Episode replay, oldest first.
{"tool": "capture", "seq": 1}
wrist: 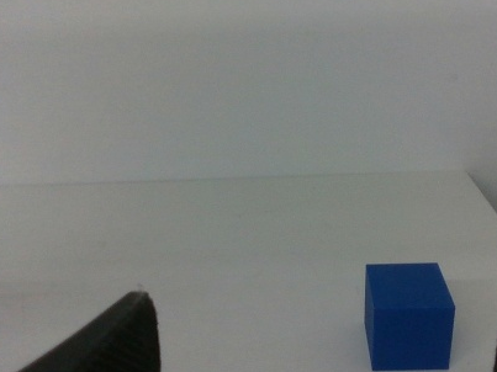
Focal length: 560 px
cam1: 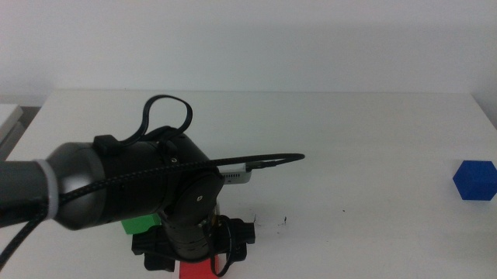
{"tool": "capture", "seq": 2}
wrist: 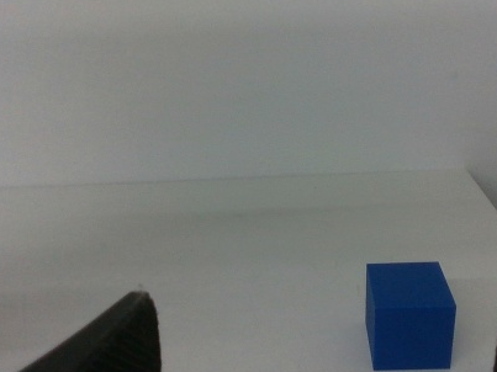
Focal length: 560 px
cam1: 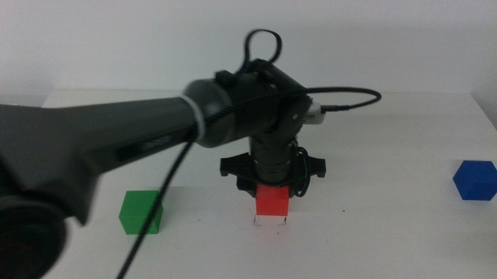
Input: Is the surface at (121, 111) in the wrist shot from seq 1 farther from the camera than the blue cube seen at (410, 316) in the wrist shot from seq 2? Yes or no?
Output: yes
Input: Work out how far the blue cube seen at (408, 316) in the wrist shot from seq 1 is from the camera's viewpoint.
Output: about 33.2 cm
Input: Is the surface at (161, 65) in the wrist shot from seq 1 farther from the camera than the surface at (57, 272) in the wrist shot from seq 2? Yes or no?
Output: yes
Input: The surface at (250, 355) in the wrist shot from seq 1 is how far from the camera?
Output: about 38.1 cm
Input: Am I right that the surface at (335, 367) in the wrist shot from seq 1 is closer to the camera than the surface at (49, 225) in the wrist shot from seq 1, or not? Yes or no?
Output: yes
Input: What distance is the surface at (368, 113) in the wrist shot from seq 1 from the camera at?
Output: about 62.0 cm
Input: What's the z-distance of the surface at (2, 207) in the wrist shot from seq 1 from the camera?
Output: about 63.1 cm
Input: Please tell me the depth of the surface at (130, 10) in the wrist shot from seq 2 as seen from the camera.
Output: about 58.8 cm
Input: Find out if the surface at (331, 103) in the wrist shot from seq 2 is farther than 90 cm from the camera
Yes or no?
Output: no
